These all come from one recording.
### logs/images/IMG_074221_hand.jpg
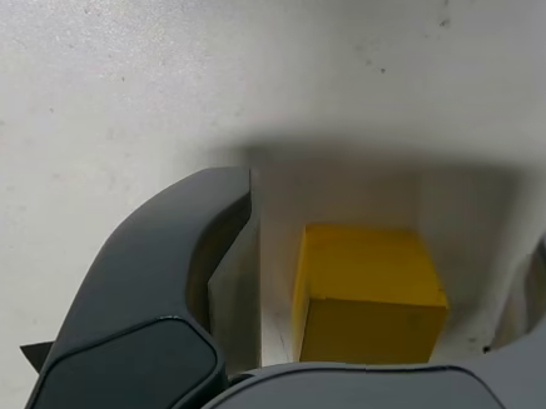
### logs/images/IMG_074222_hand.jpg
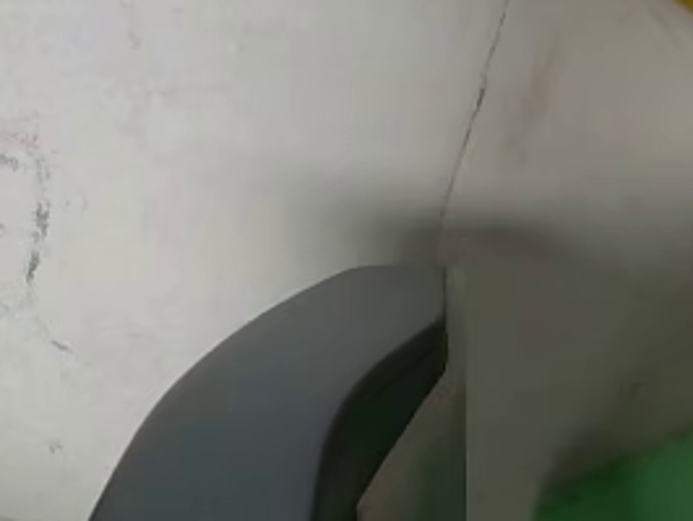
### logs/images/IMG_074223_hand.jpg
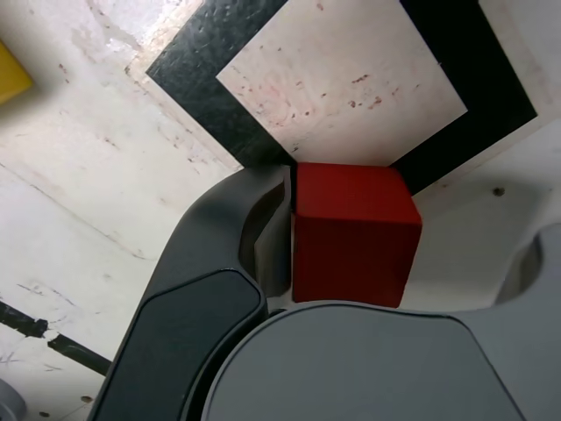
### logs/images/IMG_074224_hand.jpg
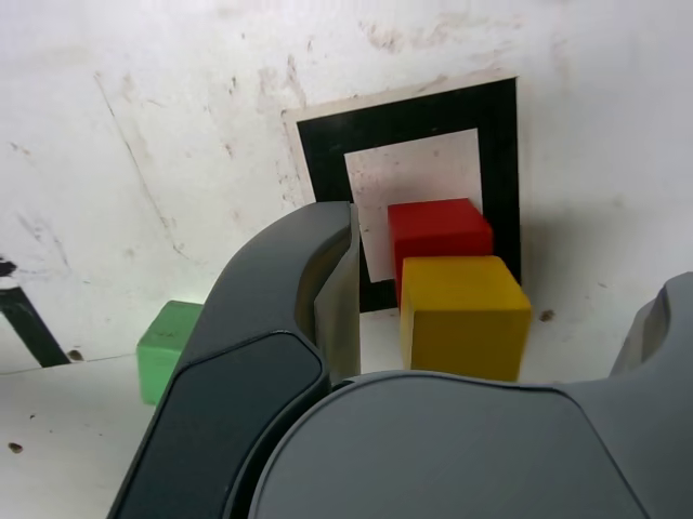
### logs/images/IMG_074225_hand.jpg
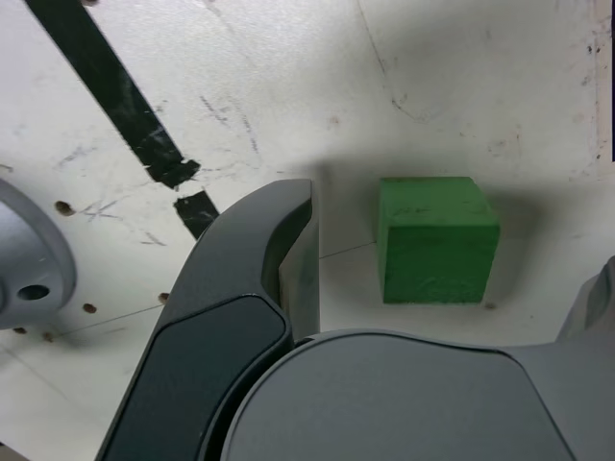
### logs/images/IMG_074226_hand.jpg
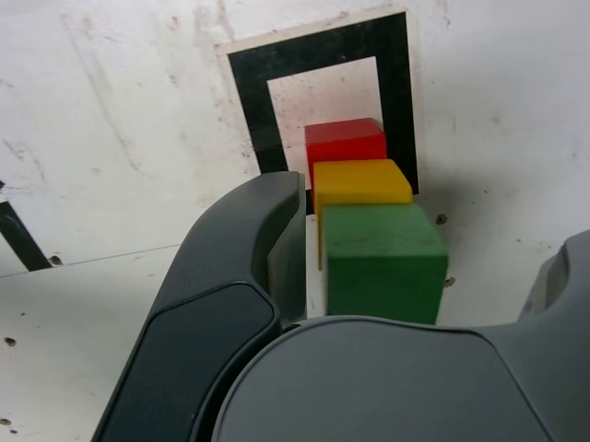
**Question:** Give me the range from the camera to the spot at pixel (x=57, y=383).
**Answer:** About 33.2 cm

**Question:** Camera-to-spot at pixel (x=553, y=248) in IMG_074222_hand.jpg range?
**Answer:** About 15.2 cm

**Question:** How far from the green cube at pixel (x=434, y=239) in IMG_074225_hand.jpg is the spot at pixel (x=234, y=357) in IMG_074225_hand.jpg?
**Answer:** About 8.8 cm

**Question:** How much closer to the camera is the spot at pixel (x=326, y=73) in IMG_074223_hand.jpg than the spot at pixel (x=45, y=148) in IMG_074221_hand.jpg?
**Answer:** 3.4 cm

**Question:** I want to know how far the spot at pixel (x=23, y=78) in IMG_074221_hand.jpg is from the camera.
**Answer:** About 14.3 cm

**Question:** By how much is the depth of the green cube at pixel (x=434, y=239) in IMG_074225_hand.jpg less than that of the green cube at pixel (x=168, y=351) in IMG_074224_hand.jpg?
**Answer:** 7.2 cm

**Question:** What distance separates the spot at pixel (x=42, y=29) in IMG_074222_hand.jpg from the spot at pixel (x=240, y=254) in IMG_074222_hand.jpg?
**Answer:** About 4.1 cm

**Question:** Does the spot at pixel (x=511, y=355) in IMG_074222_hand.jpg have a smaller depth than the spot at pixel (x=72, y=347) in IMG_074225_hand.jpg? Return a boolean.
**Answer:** True

